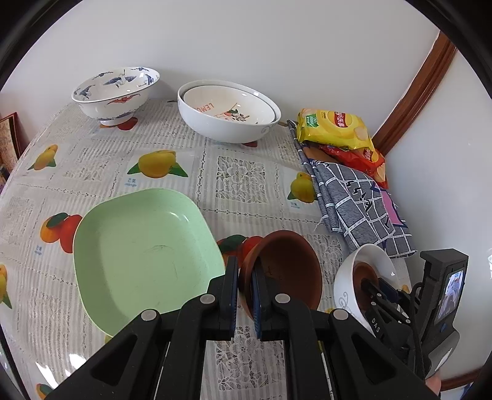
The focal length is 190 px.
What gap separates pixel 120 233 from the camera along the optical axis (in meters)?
0.174

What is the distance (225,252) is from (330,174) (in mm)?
218

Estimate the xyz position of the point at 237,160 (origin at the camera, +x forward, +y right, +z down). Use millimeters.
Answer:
(300, -9, -87)

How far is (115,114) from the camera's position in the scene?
0.233 m

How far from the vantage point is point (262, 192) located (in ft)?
0.953

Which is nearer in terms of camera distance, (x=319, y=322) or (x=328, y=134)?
(x=319, y=322)

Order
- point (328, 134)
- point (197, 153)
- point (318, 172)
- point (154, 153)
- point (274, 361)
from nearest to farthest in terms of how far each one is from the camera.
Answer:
point (274, 361) → point (154, 153) → point (197, 153) → point (318, 172) → point (328, 134)

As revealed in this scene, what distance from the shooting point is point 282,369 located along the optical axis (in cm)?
16.0

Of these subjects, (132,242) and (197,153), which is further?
(197,153)

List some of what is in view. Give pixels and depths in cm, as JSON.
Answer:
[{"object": "green square plate", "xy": [145, 252], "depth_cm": 17.6}, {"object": "blue-patterned bowl", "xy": [115, 92], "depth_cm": 28.3}, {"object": "lemon-print bowl", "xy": [227, 106], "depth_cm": 37.1}, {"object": "larger white bowl", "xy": [215, 129], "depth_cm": 26.7}, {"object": "fruit-print tablecloth", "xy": [240, 178], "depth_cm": 28.8}]

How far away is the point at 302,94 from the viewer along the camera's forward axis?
1.327 feet

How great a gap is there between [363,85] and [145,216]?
60.4 cm

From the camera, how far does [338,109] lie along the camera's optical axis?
0.439 meters

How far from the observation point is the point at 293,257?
0.132 metres

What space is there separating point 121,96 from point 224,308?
0.314 m

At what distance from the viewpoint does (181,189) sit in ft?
0.812

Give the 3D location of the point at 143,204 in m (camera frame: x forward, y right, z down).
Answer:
(0.188, -0.109, -0.010)

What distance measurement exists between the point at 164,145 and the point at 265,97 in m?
0.237
